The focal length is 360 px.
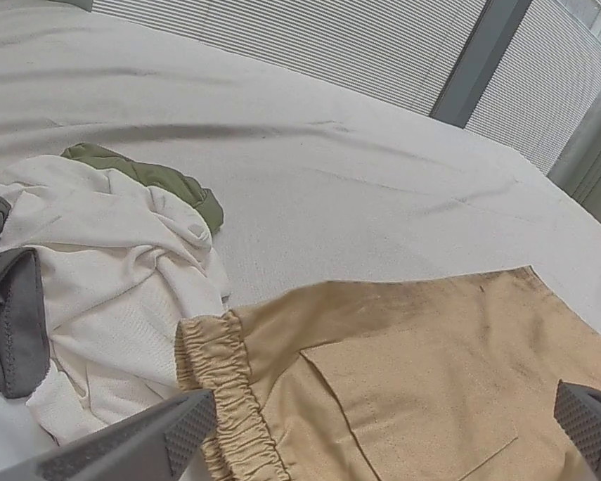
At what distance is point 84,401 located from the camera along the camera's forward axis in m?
0.173

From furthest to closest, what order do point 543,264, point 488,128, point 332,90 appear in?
point 488,128, point 332,90, point 543,264

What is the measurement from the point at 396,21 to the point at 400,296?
119.0 cm

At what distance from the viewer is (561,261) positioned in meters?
0.583

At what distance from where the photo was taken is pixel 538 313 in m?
0.366

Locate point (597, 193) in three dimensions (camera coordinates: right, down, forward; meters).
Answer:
(1.573, -0.230, 1.522)

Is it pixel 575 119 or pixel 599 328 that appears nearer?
pixel 599 328

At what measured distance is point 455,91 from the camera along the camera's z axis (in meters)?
1.298

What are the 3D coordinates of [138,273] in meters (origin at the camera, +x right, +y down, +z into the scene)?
(-0.102, 0.022, 0.227)

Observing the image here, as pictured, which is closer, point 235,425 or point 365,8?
point 235,425

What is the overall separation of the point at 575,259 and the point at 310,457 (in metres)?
0.717

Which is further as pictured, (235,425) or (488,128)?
(488,128)

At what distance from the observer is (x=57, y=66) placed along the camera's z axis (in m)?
0.504

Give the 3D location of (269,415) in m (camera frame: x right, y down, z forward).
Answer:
(-0.018, 0.091, 0.183)

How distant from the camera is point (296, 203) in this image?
44.2 cm

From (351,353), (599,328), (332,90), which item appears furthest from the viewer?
(332,90)

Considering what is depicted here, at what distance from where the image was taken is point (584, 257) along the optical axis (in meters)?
0.648

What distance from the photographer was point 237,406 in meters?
0.175

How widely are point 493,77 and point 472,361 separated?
1.361 meters

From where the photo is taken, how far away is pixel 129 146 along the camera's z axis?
0.411m

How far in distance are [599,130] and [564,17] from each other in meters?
0.586

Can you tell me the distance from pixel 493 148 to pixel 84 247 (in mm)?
1382

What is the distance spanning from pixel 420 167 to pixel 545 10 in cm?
108.7
